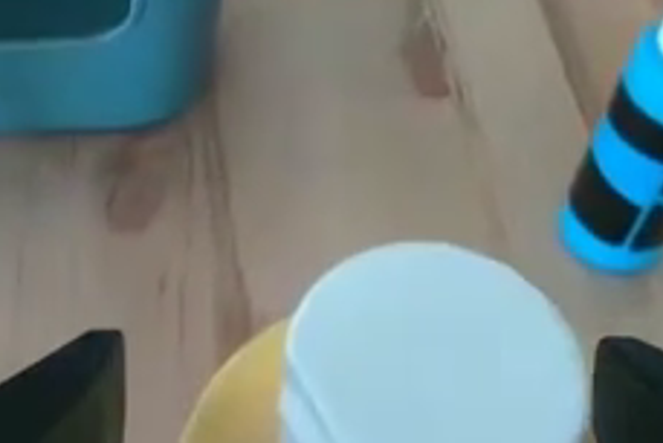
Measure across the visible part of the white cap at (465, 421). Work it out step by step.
Real size ≈ 2.5 cm
Edges: (282, 421), (586, 421)
Size in the image = 586 − 282 = 304 px
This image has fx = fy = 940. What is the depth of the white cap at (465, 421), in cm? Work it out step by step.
Depth = focal length × real size ÷ size in the image = 940 × 2.5 ÷ 304 = 7.7 cm
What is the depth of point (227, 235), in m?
0.290
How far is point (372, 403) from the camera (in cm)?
7.8
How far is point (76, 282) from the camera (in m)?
0.278
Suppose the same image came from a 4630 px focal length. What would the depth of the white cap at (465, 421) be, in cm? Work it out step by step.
Depth = focal length × real size ÷ size in the image = 4630 × 2.5 ÷ 304 = 38.1 cm
